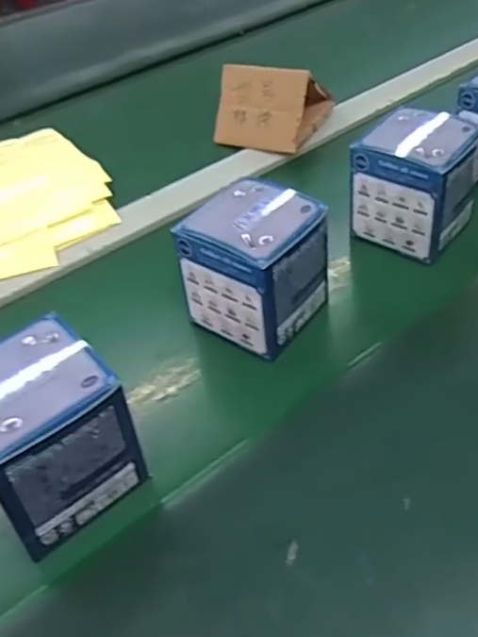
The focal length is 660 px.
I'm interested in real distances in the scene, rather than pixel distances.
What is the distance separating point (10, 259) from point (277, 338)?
0.855 feet

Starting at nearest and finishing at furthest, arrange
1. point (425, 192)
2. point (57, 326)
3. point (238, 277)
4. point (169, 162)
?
point (57, 326)
point (238, 277)
point (425, 192)
point (169, 162)

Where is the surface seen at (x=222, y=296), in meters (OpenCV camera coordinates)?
(-0.012, -0.016, 0.474)

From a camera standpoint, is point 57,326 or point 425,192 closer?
point 57,326

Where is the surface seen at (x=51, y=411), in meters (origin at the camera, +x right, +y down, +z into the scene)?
(-0.098, 0.048, 0.355)

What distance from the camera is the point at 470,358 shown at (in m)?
0.47

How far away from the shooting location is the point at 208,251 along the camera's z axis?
453 millimetres

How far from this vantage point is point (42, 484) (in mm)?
363

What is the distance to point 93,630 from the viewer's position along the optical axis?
14.17 inches

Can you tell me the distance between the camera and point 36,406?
35.6cm

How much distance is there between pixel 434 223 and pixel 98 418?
1.001ft

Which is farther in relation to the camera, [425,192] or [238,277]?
[425,192]

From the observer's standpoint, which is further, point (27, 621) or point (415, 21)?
point (415, 21)

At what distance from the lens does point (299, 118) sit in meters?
0.66

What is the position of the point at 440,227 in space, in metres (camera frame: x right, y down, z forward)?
(0.163, -0.073, 0.522)

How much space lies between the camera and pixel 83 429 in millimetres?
361

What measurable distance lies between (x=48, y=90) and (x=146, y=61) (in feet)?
0.46

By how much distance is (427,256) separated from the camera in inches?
21.39

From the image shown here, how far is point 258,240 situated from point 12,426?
19.3 centimetres

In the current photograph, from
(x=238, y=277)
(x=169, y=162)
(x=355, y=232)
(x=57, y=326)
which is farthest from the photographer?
(x=169, y=162)

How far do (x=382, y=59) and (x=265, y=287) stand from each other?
173.4 centimetres

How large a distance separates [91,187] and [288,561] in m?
0.41

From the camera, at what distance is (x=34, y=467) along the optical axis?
1.152 ft
